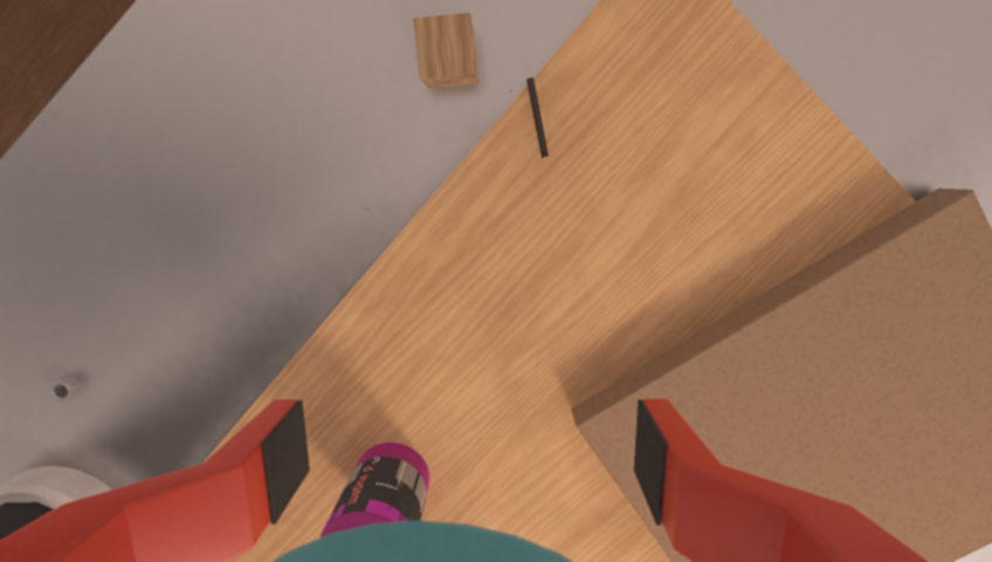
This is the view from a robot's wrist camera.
What distance lies between the box at (845, 382) and the tips of the gripper?

224 millimeters

Distance from the end of the fingers to the block at (446, 50), please.

170 millimeters

Compute the distance along the gripper's forward axis from the finger tips to the bottle.

97 millimeters

Should the end effector go left or right so it's aligned with the driver bit?

right

